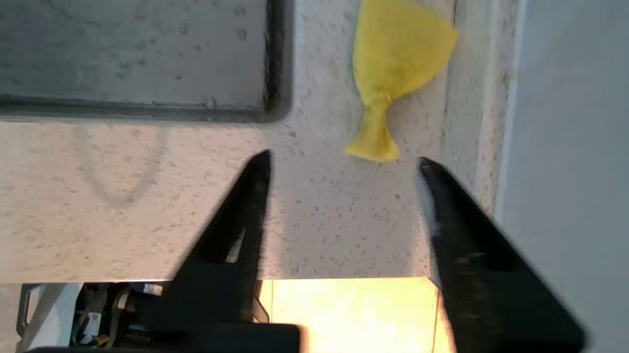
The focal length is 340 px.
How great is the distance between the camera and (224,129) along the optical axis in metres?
0.216

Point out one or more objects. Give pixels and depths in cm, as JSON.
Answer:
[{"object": "yellow sponge", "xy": [393, 71], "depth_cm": 20.4}]

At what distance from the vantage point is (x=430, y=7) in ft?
0.714

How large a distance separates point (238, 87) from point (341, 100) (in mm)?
225

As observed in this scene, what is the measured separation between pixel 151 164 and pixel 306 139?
0.099 meters

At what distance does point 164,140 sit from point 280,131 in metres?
0.072

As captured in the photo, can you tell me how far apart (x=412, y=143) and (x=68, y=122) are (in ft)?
0.708

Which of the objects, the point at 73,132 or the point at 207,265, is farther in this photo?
the point at 73,132

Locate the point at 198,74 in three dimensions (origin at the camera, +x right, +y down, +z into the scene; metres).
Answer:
(-0.139, -0.121, 0.404)

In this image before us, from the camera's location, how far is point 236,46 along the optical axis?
403mm

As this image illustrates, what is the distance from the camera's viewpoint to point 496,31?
0.616 ft

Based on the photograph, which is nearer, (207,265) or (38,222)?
(207,265)

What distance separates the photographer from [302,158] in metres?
0.224

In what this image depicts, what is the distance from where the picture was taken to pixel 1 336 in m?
1.079

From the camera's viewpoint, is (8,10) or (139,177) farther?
(8,10)

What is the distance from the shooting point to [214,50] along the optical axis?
15.79 inches

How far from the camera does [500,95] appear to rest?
19.0 centimetres

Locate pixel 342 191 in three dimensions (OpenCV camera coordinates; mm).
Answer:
(18, 10, 231)
